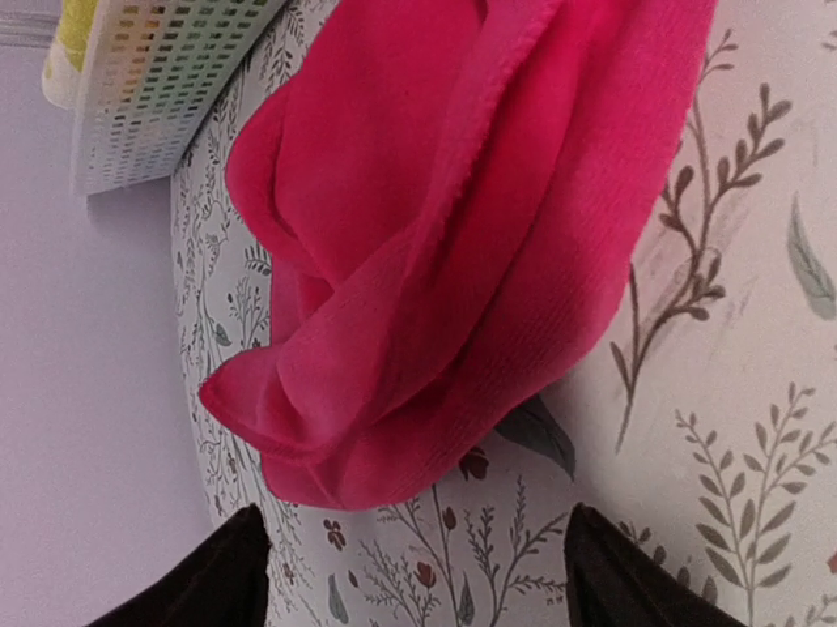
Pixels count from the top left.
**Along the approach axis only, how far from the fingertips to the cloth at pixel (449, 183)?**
2.5 cm

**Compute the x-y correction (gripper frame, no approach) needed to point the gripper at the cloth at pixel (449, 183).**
0.6 cm right and 7.2 cm up

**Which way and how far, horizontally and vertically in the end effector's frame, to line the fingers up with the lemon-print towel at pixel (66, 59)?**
18.8 cm left and 13.7 cm up

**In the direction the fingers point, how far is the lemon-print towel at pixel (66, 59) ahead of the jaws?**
14.1 cm

